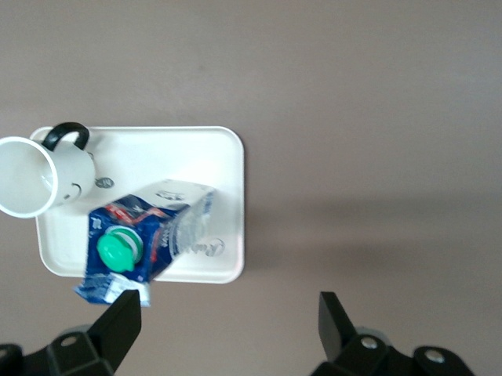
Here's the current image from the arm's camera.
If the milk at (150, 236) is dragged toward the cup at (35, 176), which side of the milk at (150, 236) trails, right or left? right
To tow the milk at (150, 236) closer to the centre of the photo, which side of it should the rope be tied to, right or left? right
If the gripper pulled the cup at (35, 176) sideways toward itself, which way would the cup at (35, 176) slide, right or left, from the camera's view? right
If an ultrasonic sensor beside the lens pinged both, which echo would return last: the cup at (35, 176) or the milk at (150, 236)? the cup
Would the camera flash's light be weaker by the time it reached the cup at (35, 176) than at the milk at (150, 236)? yes
